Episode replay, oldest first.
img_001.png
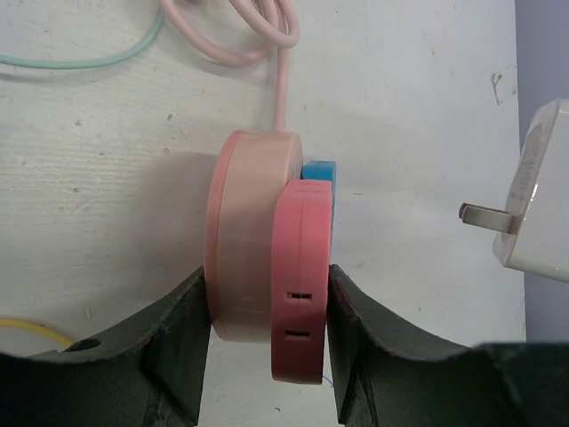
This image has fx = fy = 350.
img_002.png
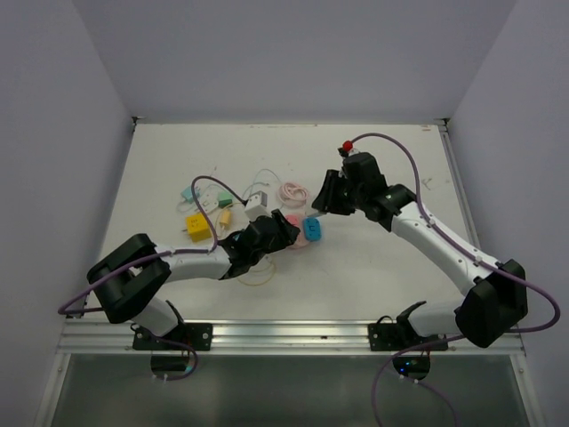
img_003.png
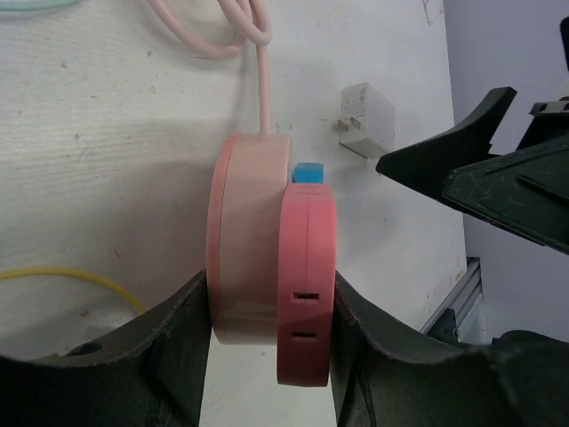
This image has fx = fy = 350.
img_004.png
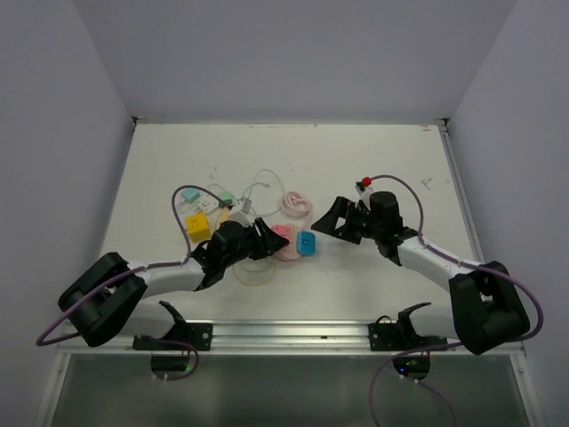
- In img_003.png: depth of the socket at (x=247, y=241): 121 mm
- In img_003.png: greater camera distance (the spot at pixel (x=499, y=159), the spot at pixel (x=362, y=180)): the spot at pixel (x=362, y=180)
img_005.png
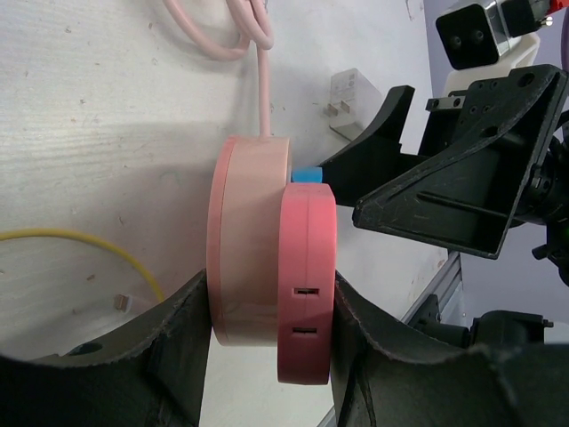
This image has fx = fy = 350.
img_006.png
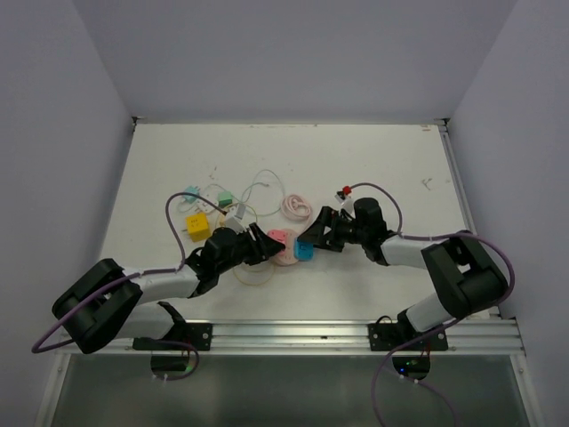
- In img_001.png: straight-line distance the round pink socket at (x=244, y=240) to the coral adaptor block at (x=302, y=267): 25 mm
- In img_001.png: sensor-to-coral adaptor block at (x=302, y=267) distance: 108 mm
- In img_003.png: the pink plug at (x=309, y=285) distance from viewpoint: 108 mm
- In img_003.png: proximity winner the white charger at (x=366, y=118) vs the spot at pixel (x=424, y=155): the spot at pixel (x=424, y=155)
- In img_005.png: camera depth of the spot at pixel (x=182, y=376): 91 mm
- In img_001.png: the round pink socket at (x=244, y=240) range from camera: 121 mm
